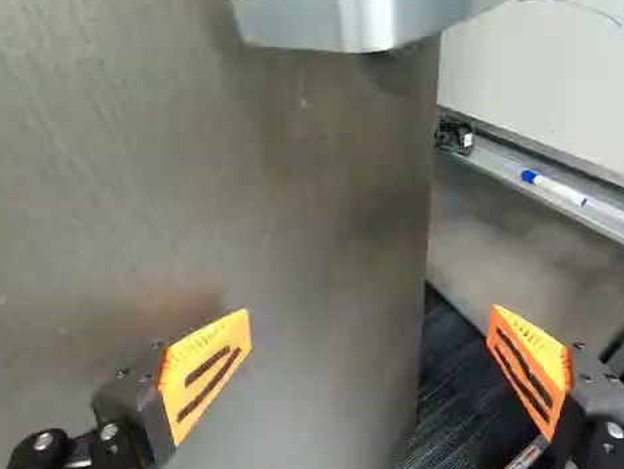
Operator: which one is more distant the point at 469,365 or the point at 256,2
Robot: The point at 469,365
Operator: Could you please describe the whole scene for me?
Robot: A large, dull grey metallic panel fills much of the view, with a shiny silver piece sticking out at the top. On the right, a white marker with a blue end rests on a ledge below a white board, above a dark floor. Two orange gripper fingers reach in from the lower left and lower right.
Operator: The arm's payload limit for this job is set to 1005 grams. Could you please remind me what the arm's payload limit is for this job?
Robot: 1005 grams
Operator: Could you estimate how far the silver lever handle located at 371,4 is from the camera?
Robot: Approx. 122 mm
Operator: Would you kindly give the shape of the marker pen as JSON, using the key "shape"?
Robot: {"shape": "cylindrical"}
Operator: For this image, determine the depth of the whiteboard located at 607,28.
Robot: Approx. 375 mm
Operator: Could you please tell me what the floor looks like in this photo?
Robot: The floor is dark and looks like textured carpet.
